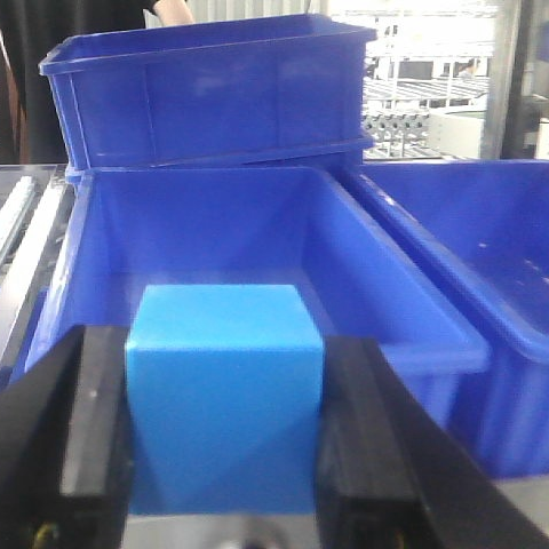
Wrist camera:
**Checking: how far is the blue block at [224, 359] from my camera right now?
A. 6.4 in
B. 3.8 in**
B. 3.8 in

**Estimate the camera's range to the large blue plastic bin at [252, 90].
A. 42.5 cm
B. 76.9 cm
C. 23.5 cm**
B. 76.9 cm

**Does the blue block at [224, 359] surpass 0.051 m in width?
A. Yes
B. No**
B. No

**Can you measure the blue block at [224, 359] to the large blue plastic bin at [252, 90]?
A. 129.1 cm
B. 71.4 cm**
B. 71.4 cm

